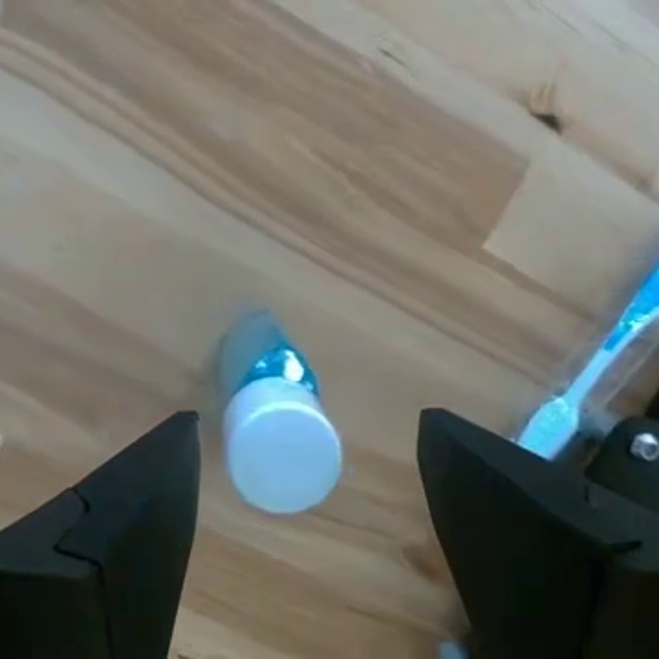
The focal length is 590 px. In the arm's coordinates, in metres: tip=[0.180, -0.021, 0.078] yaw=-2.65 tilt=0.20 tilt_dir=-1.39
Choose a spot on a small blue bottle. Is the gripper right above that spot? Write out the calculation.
Small blue bottle: pixel (273, 431)
Where the gripper would land: (318, 424)
Gap right in the image ≈ -0.009 m
Gap up in the image ≈ -0.001 m
Image right, in the arm's axes = (cos(yaw), sin(yaw)) = (cos(-2.65), sin(-2.65)) = (-0.882, -0.472)
Image up, in the arm's axes = (-sin(yaw), cos(yaw)) = (0.472, -0.882)
Move = gap right × image right + gap up × image up = -0.009 × (-0.882, -0.472) + (-0.001) × (0.472, -0.882) = (0.007, 0.005) m
Target = tip + move = (0.180, -0.021) + (0.007, 0.005) = (0.187, -0.016) m
Distance to move = √(0.007² + 0.005²) = 0.009 m
Lined up (within 0.02 m)? 0.009 < 0.02, so yes
